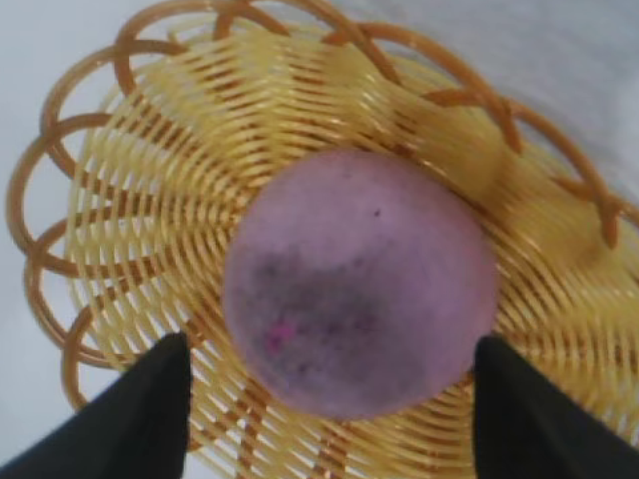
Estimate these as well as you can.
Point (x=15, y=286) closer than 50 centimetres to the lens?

Yep.

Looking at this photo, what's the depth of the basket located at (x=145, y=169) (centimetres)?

Close to 17.7 centimetres.

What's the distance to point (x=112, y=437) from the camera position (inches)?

The depth is 3.5 inches.

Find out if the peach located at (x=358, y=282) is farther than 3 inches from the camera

Yep.

